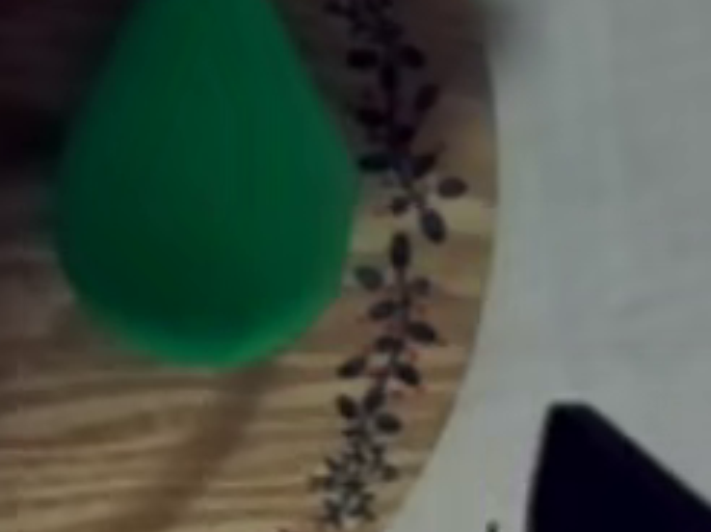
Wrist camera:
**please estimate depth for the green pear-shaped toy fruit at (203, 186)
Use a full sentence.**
The camera sees the green pear-shaped toy fruit at (203, 186) at a depth of 20.3 centimeters.

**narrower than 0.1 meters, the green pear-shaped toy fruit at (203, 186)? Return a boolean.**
True

